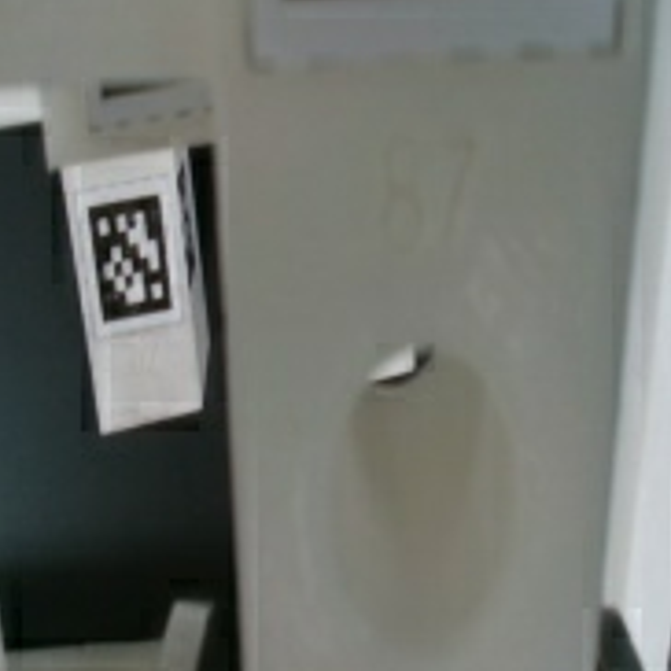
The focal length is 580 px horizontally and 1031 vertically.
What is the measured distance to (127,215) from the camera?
0.168 metres

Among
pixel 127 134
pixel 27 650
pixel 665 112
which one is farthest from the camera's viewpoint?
pixel 27 650

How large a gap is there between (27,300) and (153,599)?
0.078 m

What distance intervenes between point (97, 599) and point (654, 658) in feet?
0.689

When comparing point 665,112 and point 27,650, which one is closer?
point 665,112

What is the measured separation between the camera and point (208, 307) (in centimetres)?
20.7

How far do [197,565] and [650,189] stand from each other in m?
0.179

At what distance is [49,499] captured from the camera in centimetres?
22.1

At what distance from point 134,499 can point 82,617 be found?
0.121 ft

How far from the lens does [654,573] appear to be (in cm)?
20.3

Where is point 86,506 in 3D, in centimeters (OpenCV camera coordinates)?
(-9.3, 3.6, 22.2)

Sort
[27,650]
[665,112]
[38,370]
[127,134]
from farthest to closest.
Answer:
[27,650], [38,370], [665,112], [127,134]

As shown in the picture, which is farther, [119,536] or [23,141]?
[119,536]

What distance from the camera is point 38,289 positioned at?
20.4 centimetres

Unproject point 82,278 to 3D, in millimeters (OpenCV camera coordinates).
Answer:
(-73, -9, 172)

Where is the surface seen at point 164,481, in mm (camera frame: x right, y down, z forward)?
(-64, 31, 221)

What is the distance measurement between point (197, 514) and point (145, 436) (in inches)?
1.01

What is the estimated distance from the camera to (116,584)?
0.752 ft

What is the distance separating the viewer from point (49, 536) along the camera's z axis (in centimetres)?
22.4

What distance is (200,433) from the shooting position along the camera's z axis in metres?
0.217

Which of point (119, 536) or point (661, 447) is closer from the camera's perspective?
point (661, 447)

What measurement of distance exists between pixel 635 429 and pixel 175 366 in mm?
153

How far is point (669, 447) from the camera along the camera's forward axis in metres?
0.193
